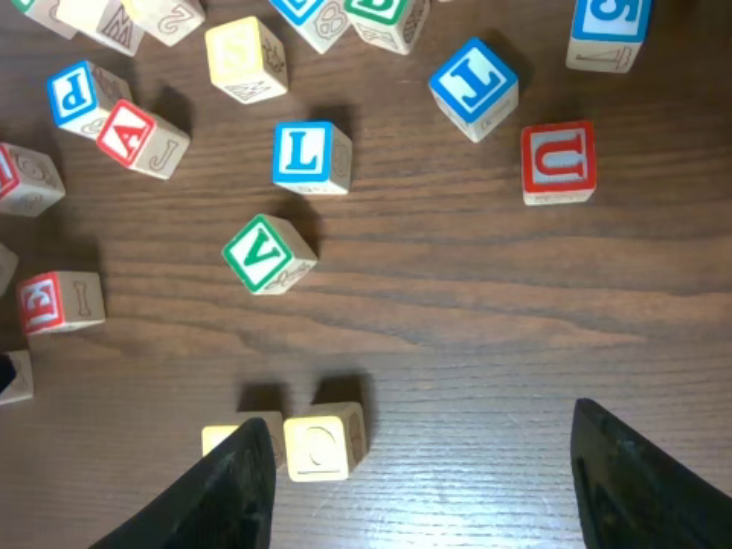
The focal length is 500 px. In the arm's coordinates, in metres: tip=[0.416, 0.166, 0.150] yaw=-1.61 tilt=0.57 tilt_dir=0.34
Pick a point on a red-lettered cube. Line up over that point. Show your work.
Red-lettered cube: pixel (557, 144)
Spot straight below the gripper: (481, 372)
Gap right in the picture ≈ 0.036 m
Gap up in the picture ≈ 0.102 m
Picture right, in the arm's axes = (cos(yaw), sin(yaw)) = (cos(-1.61), sin(-1.61)) = (-0.039, -0.999)
Picture up, in the arm's axes = (-sin(yaw), cos(yaw)) = (0.999, -0.039)
Move = gap right · picture right + gap up · picture up = 0.036 · (-0.039, -0.999) + 0.102 · (0.999, -0.039) = (0.100, -0.040) m
Goal = tip + move = (0.416, 0.166) + (0.100, -0.040) = (0.516, 0.126) m
Distance to move = √(0.100² + (-0.040)²) = 0.108 m
Already lined up (within 0.02 m)? 0.108 ≥ 0.02, so no
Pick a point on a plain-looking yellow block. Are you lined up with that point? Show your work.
Plain-looking yellow block: pixel (324, 433)
Spot straight below the gripper: (481, 372)
Gap right in the picture ≈ -0.071 m
Gap up in the picture ≈ -0.028 m
Picture right, in the arm's axes = (cos(yaw), sin(yaw)) = (cos(-1.61), sin(-1.61)) = (-0.039, -0.999)
Picture up, in the arm's axes = (-sin(yaw), cos(yaw)) = (0.999, -0.039)
Move = gap right · picture right + gap up · picture up = -0.071 · (-0.039, -0.999) + (-0.028) · (0.999, -0.039) = (-0.025, 0.072) m
Goal = tip + move = (0.416, 0.166) + (-0.025, 0.072) = (0.391, 0.238) m
Distance to move = √((-0.025)² + 0.072²) = 0.076 m
Lined up (within 0.02 m)? 0.076 ≥ 0.02, so no
